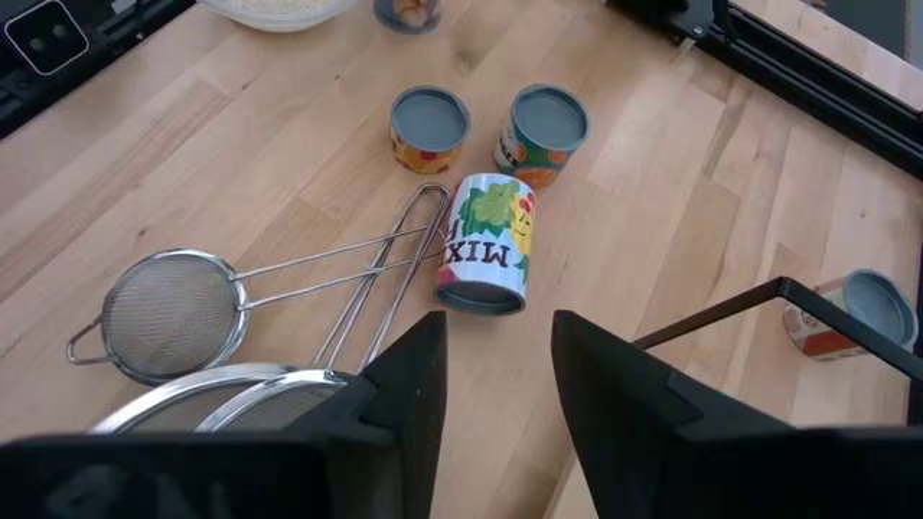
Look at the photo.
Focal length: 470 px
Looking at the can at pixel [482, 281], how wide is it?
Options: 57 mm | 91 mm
57 mm
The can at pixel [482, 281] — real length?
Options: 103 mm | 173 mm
103 mm
